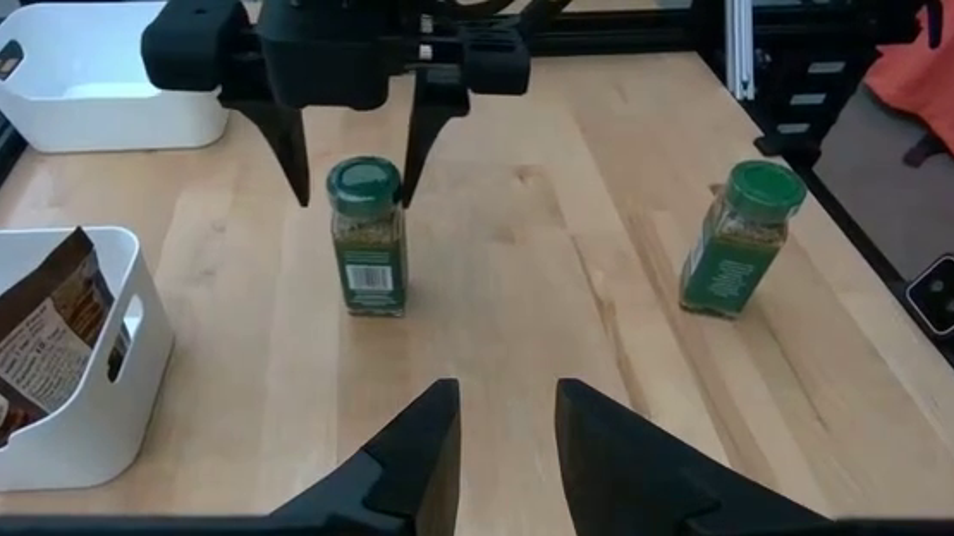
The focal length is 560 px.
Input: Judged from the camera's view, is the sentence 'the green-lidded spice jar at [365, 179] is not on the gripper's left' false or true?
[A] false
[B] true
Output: [A] false
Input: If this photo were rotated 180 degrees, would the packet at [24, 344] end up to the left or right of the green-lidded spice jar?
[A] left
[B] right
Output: [B] right
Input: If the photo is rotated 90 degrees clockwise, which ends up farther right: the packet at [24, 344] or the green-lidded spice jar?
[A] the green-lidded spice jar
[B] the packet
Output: [A] the green-lidded spice jar
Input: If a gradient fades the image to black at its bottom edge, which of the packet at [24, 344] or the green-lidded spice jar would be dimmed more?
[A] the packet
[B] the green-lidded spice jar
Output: [A] the packet
